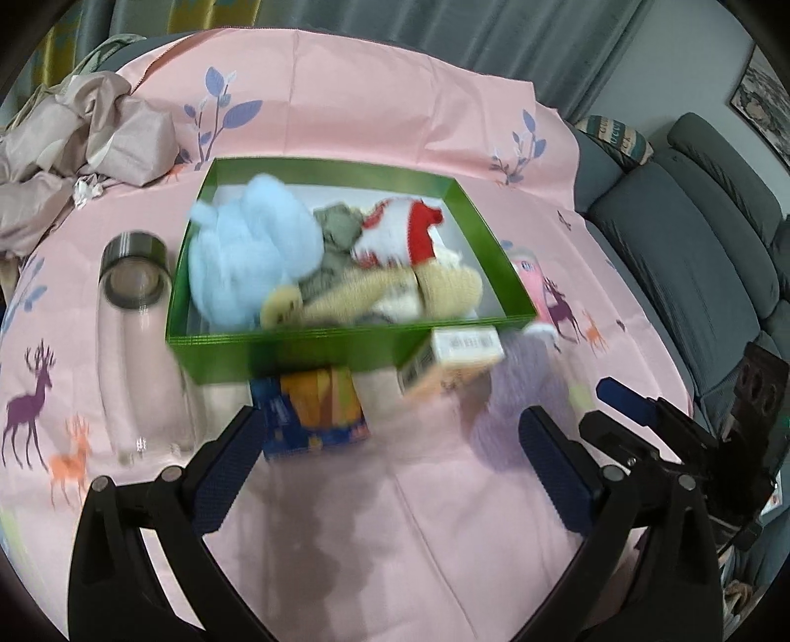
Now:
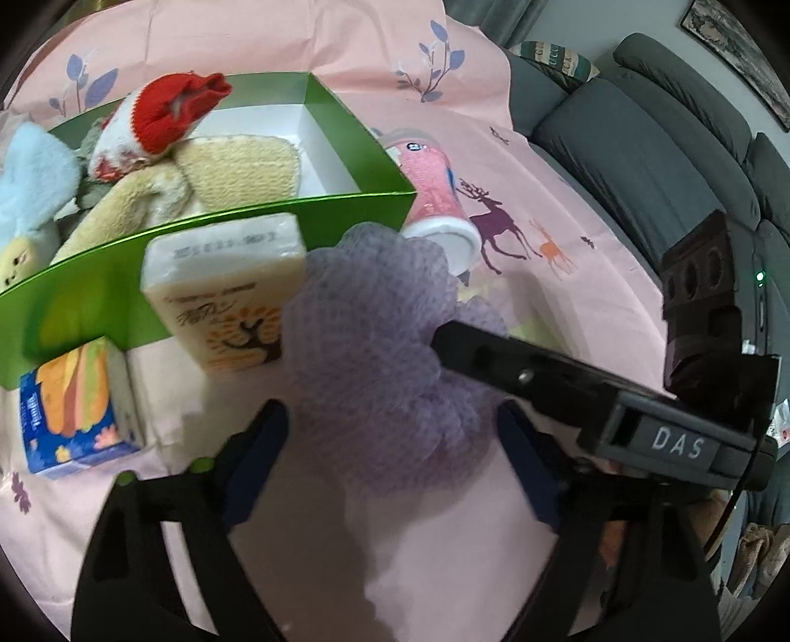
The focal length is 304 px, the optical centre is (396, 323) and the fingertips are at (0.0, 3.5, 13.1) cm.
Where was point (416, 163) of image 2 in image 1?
[528, 280]
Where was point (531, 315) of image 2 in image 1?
[576, 384]
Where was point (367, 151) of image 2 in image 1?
[508, 275]
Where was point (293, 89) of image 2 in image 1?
[436, 186]
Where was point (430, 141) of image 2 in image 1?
[535, 261]
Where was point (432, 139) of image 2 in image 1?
[535, 257]
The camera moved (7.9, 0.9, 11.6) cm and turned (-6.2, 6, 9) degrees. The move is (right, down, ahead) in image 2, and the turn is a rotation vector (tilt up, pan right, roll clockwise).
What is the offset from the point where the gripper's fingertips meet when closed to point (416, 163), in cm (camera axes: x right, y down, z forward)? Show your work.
In image 1: (528, 280)
Lens distortion: too large to triangulate
Depth ≈ 17.4 cm
Right of the camera ≈ 1.3 cm
Down from the camera ≈ -10.1 cm
From the fingertips = (right, down, depth) - fingertips = (1.3, -10.1, 17.4) - (0.0, 3.5, 13.1) = (1.3, -13.6, 4.3) cm
Is that point where the fingertips would close? no
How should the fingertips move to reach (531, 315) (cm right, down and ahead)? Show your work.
In image 1: (576, 384)
Lens distortion: too large to triangulate
Depth ≈ 21.0 cm
Right of the camera ≈ 10.1 cm
Down from the camera ≈ -0.6 cm
From the fingertips = (right, down, depth) - fingertips = (10.1, -0.6, 21.0) - (0.0, 3.5, 13.1) = (10.1, -4.1, 7.9) cm
Is that point where the fingertips would close? no
